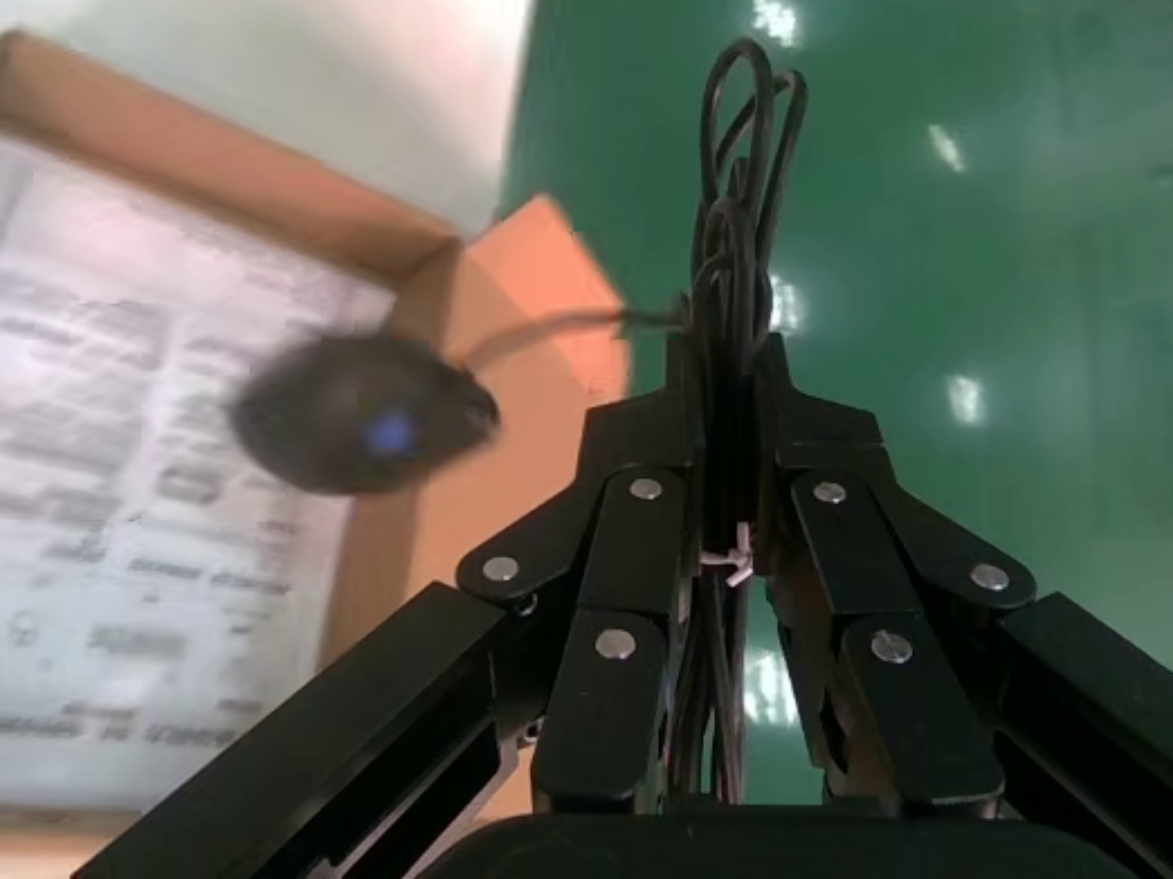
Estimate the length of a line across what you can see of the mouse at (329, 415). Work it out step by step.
Real span ≈ 10.5 cm
Edges: (230, 415), (499, 415)
Apparent span = 499 - 230 = 269 px
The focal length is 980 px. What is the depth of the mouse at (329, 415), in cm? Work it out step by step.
Depth = focal length · real span / apparent span = 980 · 10.5 / 269 = 38.3 cm
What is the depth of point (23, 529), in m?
0.33
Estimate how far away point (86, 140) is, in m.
0.36
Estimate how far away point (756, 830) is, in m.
0.07
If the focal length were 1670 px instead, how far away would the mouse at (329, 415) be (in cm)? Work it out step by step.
Depth = focal length · real span / apparent span = 1670 · 10.5 / 269 = 65.2 cm
